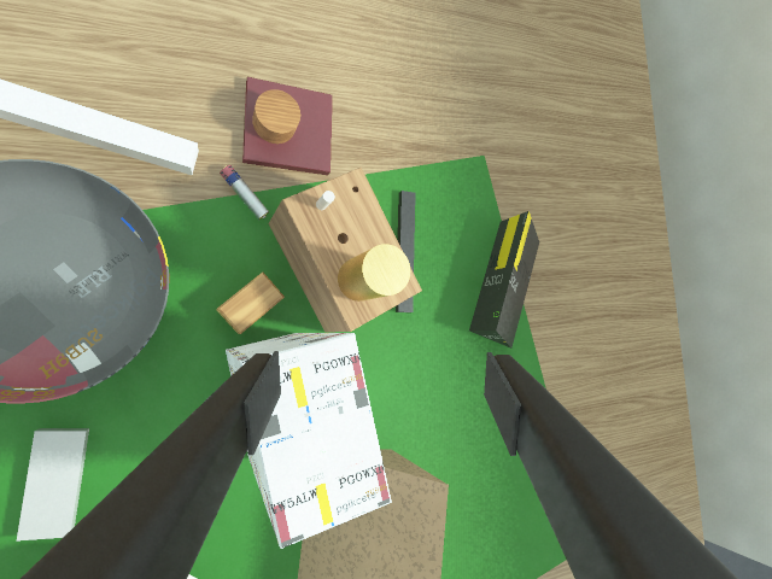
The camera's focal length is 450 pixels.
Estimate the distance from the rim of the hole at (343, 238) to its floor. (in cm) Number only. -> 1.0
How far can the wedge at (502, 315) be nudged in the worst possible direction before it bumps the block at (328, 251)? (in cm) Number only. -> 8.5
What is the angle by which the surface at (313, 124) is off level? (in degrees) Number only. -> 0
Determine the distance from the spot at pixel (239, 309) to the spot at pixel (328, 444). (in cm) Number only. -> 14.5
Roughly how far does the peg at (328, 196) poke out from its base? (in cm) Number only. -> 2.0
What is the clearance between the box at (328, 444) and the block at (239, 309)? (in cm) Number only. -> 0.9
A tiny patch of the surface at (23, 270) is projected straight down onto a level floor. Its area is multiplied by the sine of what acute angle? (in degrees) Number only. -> 90
